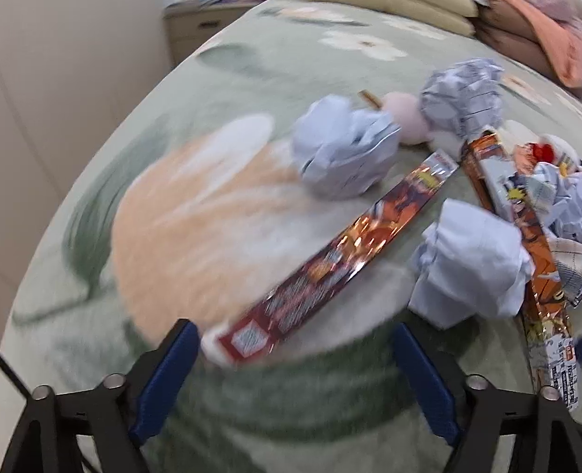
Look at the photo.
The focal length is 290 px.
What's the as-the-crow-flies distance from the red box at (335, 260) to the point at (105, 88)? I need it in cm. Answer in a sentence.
In the real scene, the red box at (335, 260) and the point at (105, 88) are separated by 117.3 centimeters, point to point.
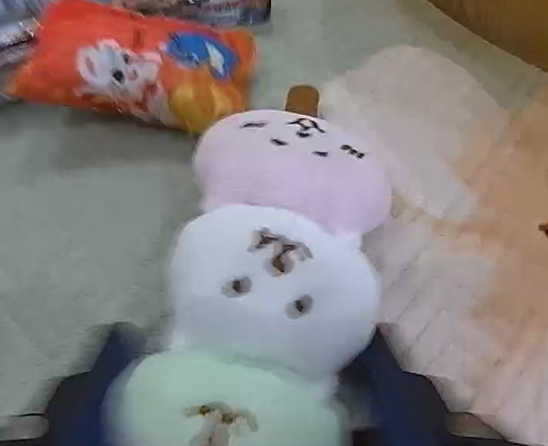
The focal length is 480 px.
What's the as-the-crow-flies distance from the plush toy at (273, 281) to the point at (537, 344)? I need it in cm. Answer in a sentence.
In the real scene, the plush toy at (273, 281) and the point at (537, 344) are separated by 8.4 centimeters, point to point.
